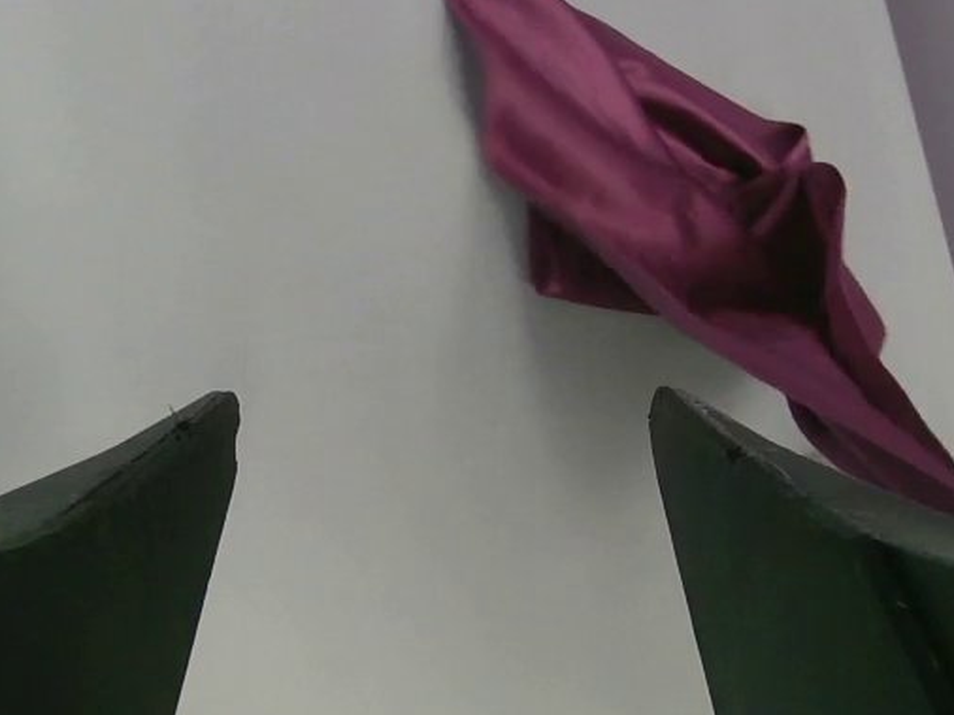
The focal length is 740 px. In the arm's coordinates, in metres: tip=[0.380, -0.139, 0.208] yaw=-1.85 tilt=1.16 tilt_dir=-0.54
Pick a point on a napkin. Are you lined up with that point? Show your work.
Napkin: pixel (672, 200)
Where the gripper would land, going straight down: (207, 440)
Error right in the image ≈ 0.267 m
Error up in the image ≈ 0.150 m
Image right, in the arm's axes = (cos(yaw), sin(yaw)) = (cos(-1.85), sin(-1.85)) = (-0.276, -0.961)
Image up, in the arm's axes = (-sin(yaw), cos(yaw)) = (0.961, -0.276)
Move = error right × image right + error up × image up = 0.267 × (-0.276, -0.961) + 0.150 × (0.961, -0.276) = (0.070, -0.298) m
Goal = tip + move = (0.380, -0.139) + (0.070, -0.298) = (0.450, -0.437) m
Distance to move = √(0.070² + (-0.298)²) = 0.306 m
Lined up (within 0.02 m)? 0.306 ≥ 0.02, so no
